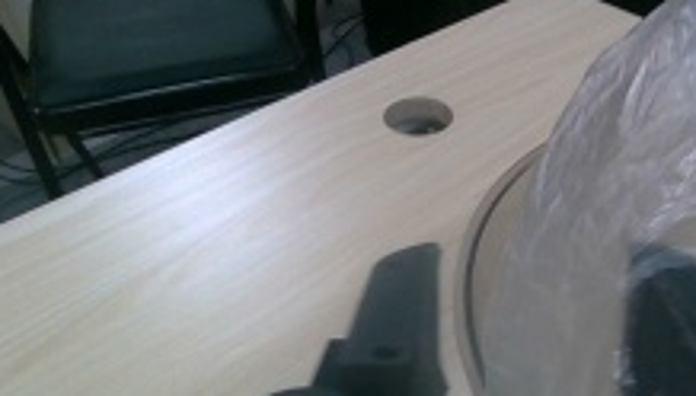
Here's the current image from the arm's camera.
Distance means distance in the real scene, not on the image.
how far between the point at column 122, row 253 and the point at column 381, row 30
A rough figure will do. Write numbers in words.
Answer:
One hundred thirty-one centimetres.
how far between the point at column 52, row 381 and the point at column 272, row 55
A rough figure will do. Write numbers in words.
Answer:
Seventy-nine centimetres.
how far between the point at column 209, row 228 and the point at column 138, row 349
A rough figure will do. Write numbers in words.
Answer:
Nine centimetres.
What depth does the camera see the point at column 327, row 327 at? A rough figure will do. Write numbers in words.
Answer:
Thirty-six centimetres.
